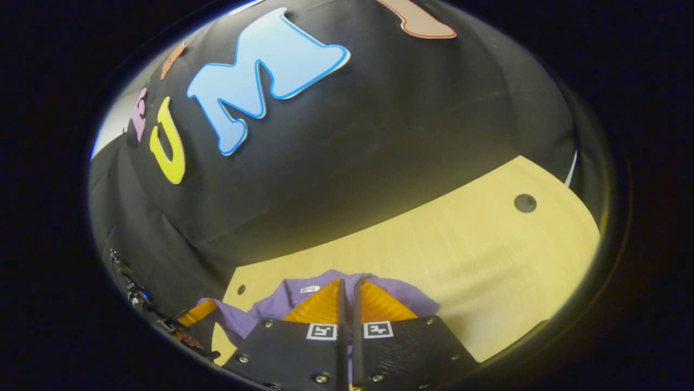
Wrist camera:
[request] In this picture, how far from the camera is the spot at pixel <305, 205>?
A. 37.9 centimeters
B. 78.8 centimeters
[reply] A
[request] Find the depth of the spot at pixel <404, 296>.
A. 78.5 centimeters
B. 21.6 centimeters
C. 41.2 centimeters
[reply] B
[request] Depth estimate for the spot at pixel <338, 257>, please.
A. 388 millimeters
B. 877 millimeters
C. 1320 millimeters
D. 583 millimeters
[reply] A
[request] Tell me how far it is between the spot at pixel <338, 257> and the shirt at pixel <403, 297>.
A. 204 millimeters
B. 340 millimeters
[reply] A
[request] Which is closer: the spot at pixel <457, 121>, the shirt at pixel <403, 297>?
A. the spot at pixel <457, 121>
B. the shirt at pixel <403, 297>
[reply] B
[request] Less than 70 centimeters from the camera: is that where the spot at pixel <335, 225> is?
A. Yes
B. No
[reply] A
